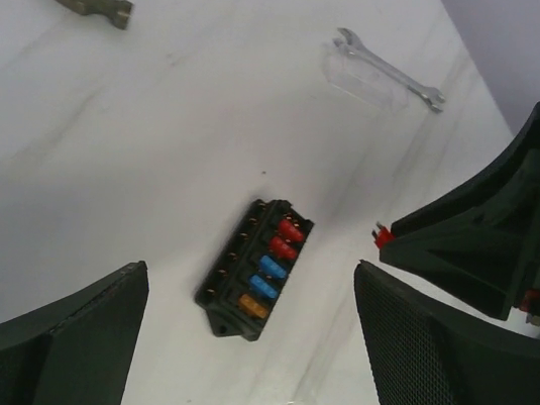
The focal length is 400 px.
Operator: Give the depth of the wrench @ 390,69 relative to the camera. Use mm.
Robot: 467
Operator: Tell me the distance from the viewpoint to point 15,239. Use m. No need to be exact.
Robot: 0.21
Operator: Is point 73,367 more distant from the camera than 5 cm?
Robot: Yes
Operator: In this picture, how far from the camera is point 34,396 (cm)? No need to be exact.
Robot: 8
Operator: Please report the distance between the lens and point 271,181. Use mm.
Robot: 324
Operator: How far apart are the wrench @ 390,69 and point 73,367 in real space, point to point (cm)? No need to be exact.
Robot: 46
